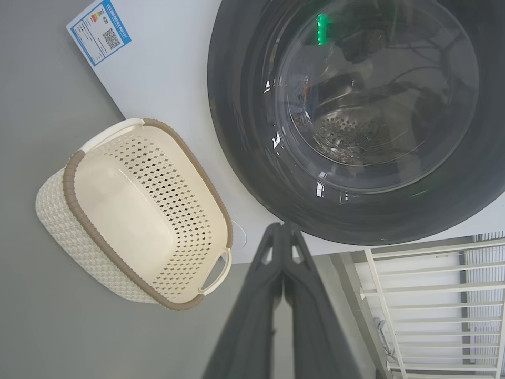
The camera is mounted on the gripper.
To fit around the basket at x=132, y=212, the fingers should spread 27.7 centimetres.
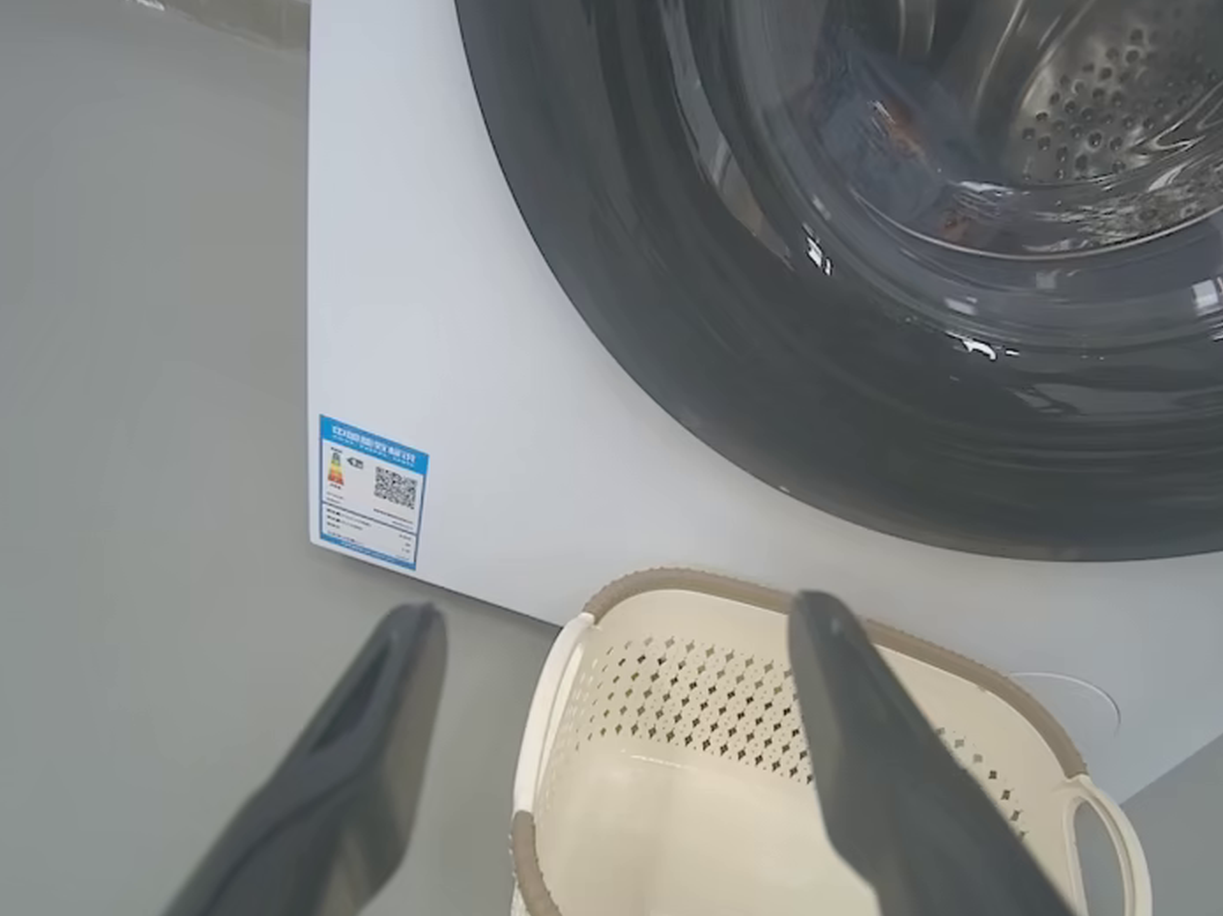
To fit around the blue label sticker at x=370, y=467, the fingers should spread 6.3 centimetres.
